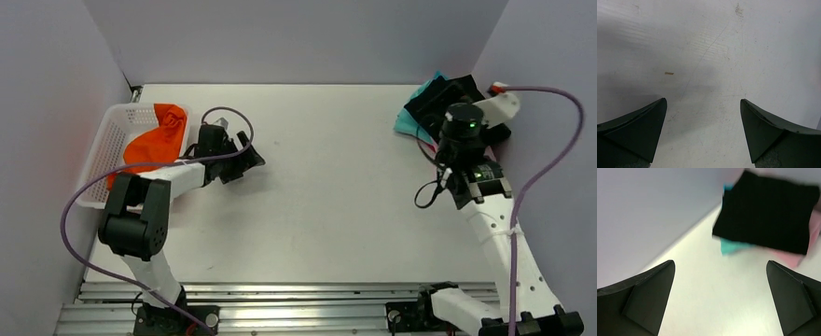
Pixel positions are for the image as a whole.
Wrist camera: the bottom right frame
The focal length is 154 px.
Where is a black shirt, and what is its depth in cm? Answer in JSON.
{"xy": [768, 215], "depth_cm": 41.7}
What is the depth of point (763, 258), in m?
0.480
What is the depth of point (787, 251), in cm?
40.1
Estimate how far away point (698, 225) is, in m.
0.673
